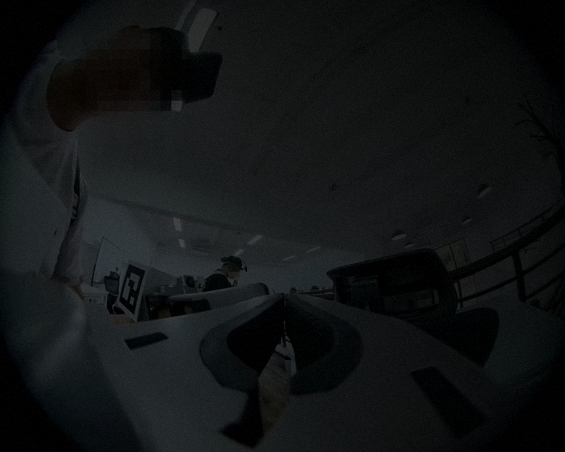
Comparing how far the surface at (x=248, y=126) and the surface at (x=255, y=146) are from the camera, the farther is the surface at (x=255, y=146).
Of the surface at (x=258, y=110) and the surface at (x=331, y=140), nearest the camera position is the surface at (x=258, y=110).
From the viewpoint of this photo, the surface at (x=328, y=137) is 9ft away.
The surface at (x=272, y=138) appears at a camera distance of 8ft.
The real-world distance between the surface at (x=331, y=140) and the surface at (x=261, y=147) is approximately 5ft.
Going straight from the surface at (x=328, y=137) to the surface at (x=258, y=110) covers 5ft.
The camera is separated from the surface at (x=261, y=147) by 9ft.
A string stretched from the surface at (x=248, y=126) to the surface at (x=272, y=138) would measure 2ft.
